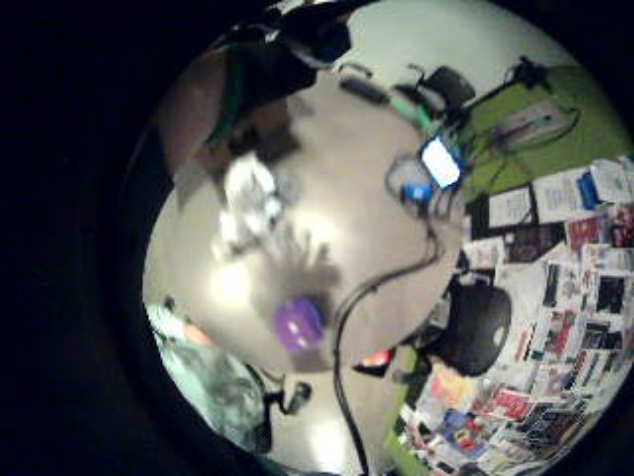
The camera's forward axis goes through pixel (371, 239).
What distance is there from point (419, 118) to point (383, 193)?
30.9 cm

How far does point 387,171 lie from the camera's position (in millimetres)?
355

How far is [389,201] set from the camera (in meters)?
0.35

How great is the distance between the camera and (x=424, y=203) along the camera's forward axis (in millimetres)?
376

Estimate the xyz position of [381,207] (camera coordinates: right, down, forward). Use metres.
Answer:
(0.021, -0.070, 0.345)

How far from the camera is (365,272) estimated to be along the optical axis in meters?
0.32

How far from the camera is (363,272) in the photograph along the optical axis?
1.058 feet

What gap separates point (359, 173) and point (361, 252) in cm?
16.9

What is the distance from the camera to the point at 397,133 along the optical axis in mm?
371

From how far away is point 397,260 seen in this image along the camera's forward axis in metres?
0.35

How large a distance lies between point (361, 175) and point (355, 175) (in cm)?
1.3

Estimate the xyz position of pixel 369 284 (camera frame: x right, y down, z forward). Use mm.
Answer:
(-4, 91, 324)

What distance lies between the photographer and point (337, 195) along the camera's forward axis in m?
0.32

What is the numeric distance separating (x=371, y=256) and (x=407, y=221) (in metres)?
0.12

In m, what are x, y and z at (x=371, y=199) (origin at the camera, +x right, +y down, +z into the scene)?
(0.000, -0.086, 0.338)

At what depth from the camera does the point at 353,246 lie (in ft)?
1.05

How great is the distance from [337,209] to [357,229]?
56mm
